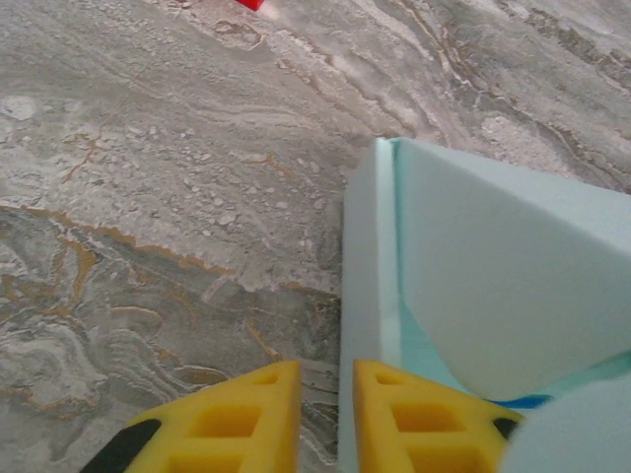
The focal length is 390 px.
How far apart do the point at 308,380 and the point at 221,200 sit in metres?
0.074

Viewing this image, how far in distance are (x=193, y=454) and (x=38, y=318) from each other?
8.9 cm

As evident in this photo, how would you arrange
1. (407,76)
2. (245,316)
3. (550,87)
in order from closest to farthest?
(245,316) → (407,76) → (550,87)

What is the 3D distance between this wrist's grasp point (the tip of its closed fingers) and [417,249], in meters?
0.045

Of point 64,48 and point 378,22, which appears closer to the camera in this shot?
point 64,48

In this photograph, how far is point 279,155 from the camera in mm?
163

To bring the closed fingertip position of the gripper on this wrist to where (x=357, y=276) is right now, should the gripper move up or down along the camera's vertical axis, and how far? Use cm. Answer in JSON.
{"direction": "up", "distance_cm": 2.2}

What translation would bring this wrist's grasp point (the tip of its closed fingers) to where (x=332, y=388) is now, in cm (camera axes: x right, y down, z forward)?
(0.3, 1.8, 4.3)

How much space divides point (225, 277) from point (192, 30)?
11.5 centimetres

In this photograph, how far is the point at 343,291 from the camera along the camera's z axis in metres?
0.142

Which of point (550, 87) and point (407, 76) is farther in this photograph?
point (550, 87)

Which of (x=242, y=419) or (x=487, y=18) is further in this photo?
(x=487, y=18)

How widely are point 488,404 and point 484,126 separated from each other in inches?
6.99

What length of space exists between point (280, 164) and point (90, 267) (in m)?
0.080

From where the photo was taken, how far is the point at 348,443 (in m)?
0.120

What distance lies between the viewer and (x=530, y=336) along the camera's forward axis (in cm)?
7.3

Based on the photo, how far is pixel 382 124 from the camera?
0.187 meters

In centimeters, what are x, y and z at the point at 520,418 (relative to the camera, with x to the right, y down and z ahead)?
(3.3, 3.0, 6.3)

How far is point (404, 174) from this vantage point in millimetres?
123

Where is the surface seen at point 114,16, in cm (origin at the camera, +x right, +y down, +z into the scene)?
(-8.7, -9.4, 16.3)

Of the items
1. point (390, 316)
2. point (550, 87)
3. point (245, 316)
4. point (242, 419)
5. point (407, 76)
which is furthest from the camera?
point (550, 87)

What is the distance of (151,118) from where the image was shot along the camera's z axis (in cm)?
15.1

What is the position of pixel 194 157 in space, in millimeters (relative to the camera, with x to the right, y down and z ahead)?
(-49, -31, 151)

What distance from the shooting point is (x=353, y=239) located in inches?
5.50

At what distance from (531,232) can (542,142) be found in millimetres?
175

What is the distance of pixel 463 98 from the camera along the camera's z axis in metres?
0.212

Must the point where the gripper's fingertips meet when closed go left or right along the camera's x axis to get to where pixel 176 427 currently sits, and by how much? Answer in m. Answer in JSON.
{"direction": "left", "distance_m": 0.024}
